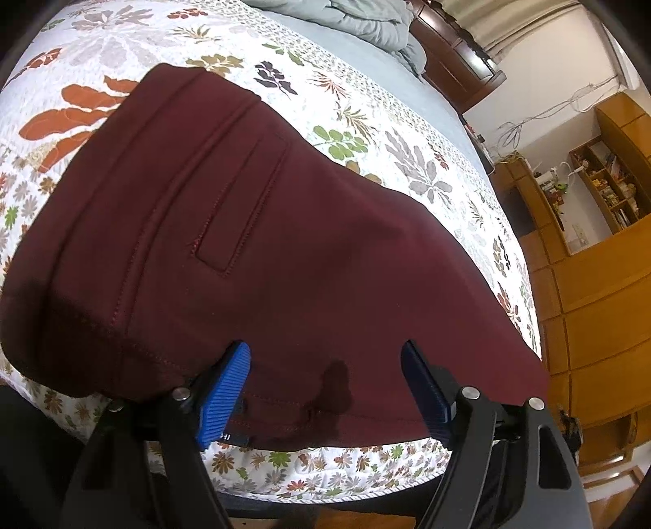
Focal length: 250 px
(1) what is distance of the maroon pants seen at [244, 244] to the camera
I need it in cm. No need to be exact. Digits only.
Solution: 12
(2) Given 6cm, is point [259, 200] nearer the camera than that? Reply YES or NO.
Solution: NO
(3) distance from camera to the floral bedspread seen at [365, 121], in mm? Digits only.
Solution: 338
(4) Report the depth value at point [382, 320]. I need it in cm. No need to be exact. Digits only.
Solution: 16
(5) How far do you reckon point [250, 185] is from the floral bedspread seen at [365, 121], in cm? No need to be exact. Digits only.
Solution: 31
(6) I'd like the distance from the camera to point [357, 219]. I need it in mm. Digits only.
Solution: 170
